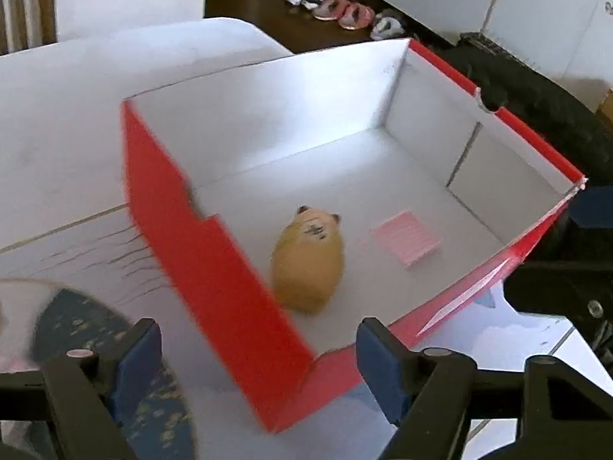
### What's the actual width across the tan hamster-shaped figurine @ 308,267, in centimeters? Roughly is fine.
It's about 5 cm across.

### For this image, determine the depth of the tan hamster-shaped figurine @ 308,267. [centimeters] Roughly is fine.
Its depth is about 31 cm.

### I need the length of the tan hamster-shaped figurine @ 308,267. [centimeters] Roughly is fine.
It's 7 cm long.

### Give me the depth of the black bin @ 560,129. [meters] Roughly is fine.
It's roughly 0.54 m from the lens.

